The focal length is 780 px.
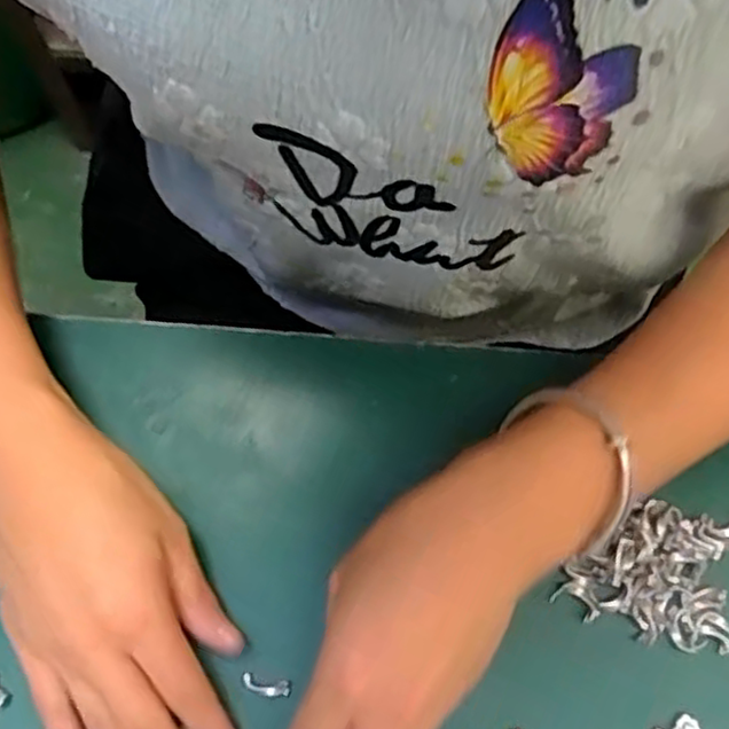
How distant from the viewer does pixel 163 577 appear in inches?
11.07

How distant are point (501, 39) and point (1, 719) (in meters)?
0.30

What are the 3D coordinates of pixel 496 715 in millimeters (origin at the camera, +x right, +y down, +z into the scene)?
(54, 144, 306)

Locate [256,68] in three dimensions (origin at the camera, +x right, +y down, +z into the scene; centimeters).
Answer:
(-2.9, -7.7, 21.4)

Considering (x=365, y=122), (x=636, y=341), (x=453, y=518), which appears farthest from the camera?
(x=636, y=341)

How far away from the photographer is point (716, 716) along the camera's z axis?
0.999ft

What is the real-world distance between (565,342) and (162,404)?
9.93 inches

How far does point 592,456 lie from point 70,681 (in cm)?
20.8

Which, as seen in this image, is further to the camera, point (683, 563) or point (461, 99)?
point (683, 563)

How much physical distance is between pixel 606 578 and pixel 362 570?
0.383 ft

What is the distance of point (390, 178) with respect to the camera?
0.24m

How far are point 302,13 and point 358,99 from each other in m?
0.03

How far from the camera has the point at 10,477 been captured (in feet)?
0.92

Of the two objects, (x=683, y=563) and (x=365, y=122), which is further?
(x=683, y=563)

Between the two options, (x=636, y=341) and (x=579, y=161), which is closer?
(x=579, y=161)

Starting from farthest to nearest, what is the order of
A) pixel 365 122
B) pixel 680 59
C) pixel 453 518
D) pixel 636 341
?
1. pixel 636 341
2. pixel 453 518
3. pixel 365 122
4. pixel 680 59

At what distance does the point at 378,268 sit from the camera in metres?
0.31

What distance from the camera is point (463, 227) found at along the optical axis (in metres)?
0.26

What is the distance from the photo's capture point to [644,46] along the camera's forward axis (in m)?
0.20

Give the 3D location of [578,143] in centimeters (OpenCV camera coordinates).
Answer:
(5.6, -5.7, 21.4)

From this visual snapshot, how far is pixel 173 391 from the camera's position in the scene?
35.2 centimetres

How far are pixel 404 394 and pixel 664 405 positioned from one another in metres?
0.11

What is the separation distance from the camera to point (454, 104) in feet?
0.69
